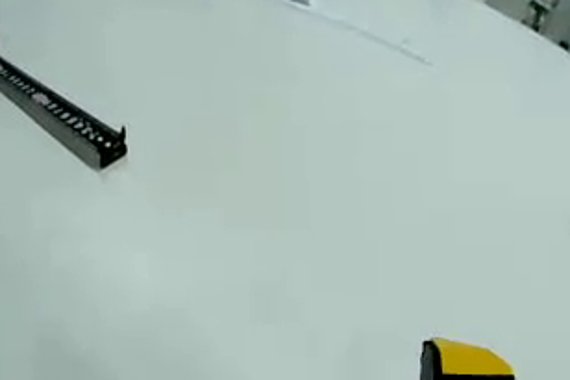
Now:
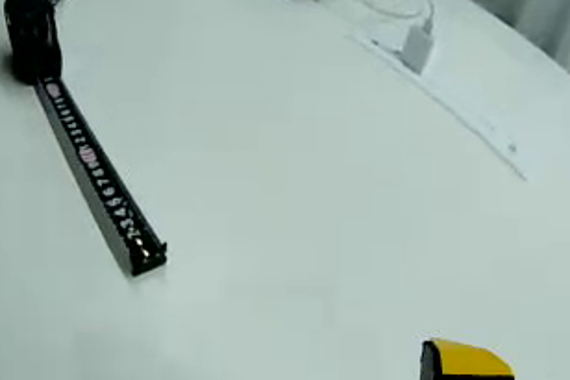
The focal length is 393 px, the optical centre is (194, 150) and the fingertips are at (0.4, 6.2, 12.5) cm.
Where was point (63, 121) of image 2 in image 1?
[13, 84]
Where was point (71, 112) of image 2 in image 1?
[16, 75]
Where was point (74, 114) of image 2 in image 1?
[20, 75]
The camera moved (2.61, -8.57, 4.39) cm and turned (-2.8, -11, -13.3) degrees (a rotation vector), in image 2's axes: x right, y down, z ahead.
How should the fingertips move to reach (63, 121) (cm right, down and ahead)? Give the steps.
Same point in image 1: (13, 84)
Lens distortion: too large to triangulate
Depth: about 31.7 cm
Right of the camera: about -11.0 cm
Down from the camera: about -2.5 cm
From the fingertips = (right, down, depth) - fingertips = (-11.0, -2.5, 31.7) - (0.4, 6.2, 12.5) = (-11.4, -8.7, 19.2) cm
Between the fingers? no
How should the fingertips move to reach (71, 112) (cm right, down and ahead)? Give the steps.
Same point in image 1: (16, 75)
Lens distortion: too large to triangulate
Depth: about 32.6 cm
Right of the camera: about -10.6 cm
Down from the camera: about -3.3 cm
From the fingertips = (right, down, depth) - fingertips = (-10.6, -3.3, 32.6) - (0.4, 6.2, 12.5) = (-11.0, -9.5, 20.1) cm
Between the fingers? no
